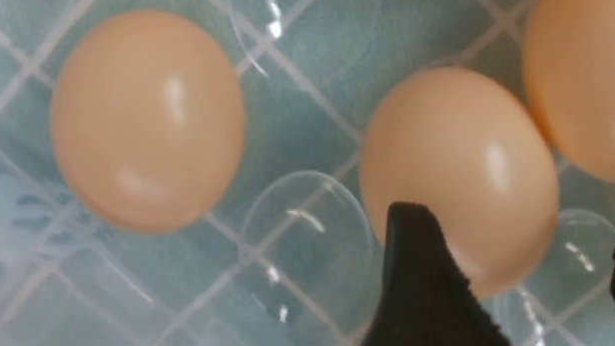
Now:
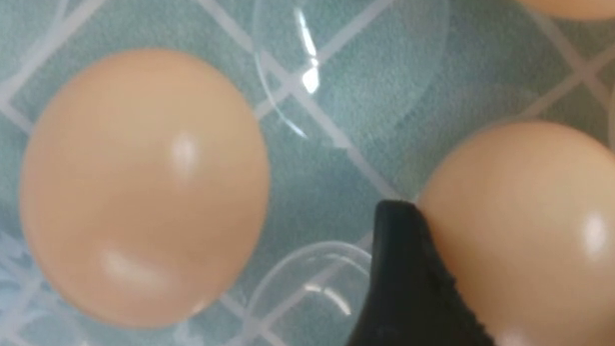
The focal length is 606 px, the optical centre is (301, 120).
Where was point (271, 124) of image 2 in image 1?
[251, 78]
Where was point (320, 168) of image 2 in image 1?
[294, 113]
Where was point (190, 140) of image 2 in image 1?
[175, 80]
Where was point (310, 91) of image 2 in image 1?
[281, 48]
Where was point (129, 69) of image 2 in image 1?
[127, 28]
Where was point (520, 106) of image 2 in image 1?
[453, 52]
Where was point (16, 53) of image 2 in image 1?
[43, 27]
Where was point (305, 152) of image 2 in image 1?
[280, 99]
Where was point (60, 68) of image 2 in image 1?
[78, 37]
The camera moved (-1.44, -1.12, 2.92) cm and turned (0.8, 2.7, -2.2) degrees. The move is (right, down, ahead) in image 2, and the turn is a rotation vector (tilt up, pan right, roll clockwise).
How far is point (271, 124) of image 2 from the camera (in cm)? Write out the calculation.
Match in image 1: (251, 78)
Lens distortion: small
Corrected for the turn = (251, 78) rotated by (-0.8, -2.7, 2.2) degrees = (224, 84)
Shift in x = 224 − 271 = -47 px
Pixels from centre = 224 − 301 = -77 px
Depth = (focal length × move right − pixels from centre × move ahead) / shift = (606 × (-1.44) − (-77) × 2.92) / (-47) = (-872.64 − (-224.84)) / (-47) = -647.8 / (-47) = 13.8 cm
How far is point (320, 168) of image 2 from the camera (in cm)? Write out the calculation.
Match in image 1: (294, 113)
Lens distortion: small
Corrected for the turn = (294, 113) rotated by (-0.8, -2.7, 2.2) degrees = (266, 121)
Shift in x = 266 − 320 = -54 px
Pixels from centre = 266 − 301 = -35 px
Depth = (focal length × move right − pixels from centre × move ahead) / shift = (606 × (-1.44) − (-35) × 2.92) / (-54) = (-872.64 − (-102.2)) / (-54) = -770.44 / (-54) = 14.3 cm
